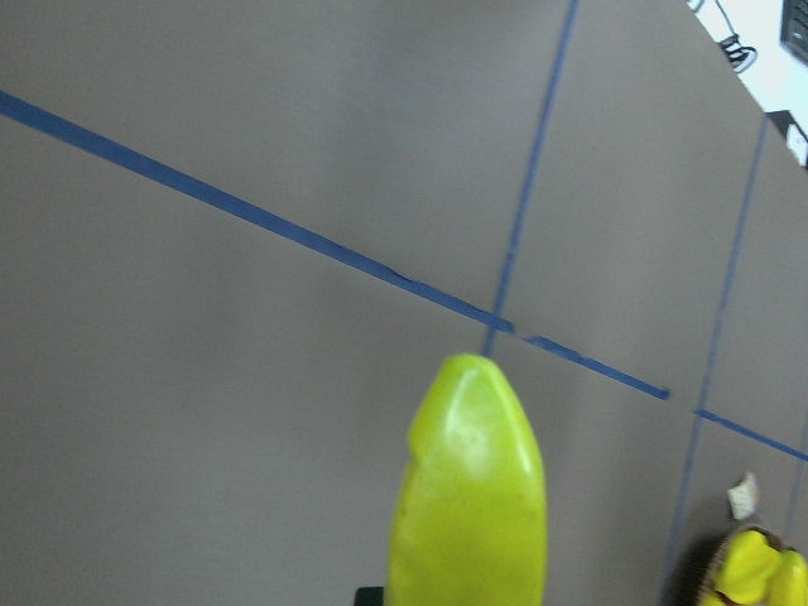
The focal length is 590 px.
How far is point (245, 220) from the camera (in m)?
0.340
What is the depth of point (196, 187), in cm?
32.1
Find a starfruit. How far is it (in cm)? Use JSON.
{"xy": [470, 524], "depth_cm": 13.6}
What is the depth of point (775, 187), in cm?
80.8
